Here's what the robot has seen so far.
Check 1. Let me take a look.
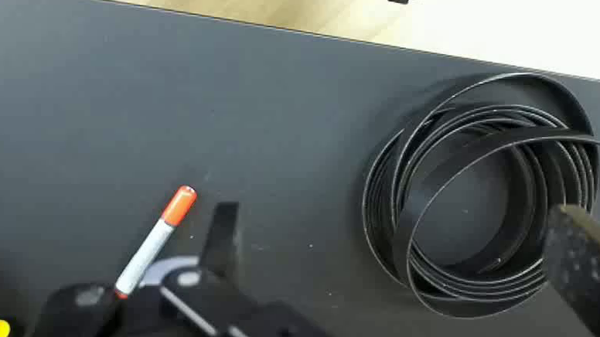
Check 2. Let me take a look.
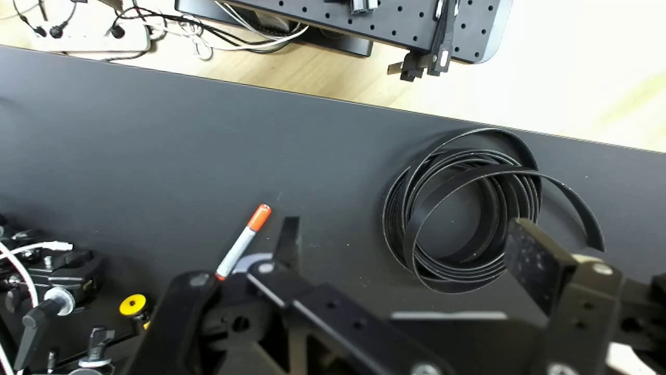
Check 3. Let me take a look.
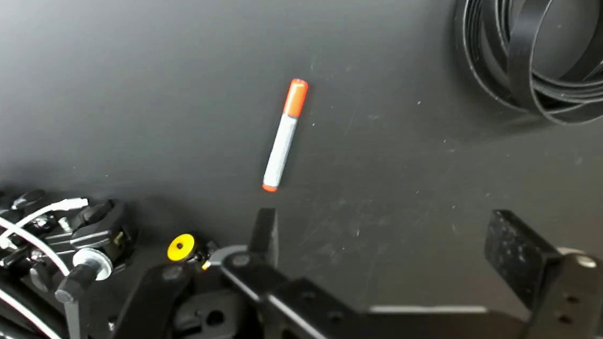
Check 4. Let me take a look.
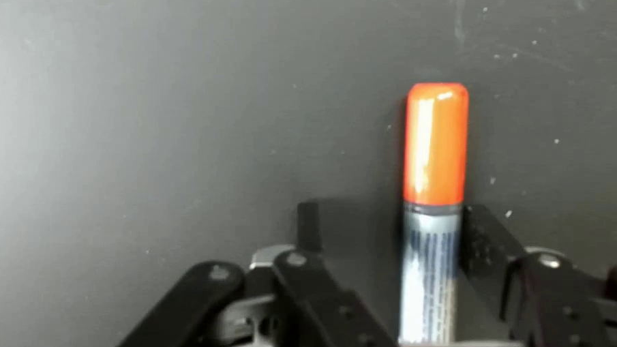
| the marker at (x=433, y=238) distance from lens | 15.5cm. |
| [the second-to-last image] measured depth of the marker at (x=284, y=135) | 42.4cm. |
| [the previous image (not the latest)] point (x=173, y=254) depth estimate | 44.2cm. |
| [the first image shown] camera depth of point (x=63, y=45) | 50.1cm. |
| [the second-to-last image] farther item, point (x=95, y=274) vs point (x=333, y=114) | Point (x=333, y=114). |
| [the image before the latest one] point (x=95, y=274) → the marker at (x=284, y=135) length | 22.3cm. |
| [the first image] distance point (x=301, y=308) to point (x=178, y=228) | 15.6cm. |
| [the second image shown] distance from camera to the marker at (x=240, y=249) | 55.0cm. |
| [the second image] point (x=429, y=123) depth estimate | 54.5cm. |
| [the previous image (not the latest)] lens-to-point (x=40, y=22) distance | 37.7cm. |
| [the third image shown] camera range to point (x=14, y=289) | 38.9cm. |
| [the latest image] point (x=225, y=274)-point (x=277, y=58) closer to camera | Point (x=225, y=274). |
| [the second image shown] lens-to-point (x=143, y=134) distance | 50.9cm. |
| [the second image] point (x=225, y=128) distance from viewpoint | 51.8cm. |
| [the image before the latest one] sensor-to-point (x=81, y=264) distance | 35.1cm. |
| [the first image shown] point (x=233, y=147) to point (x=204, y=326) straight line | 44.9cm. |
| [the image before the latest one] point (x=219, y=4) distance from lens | 38.3cm. |
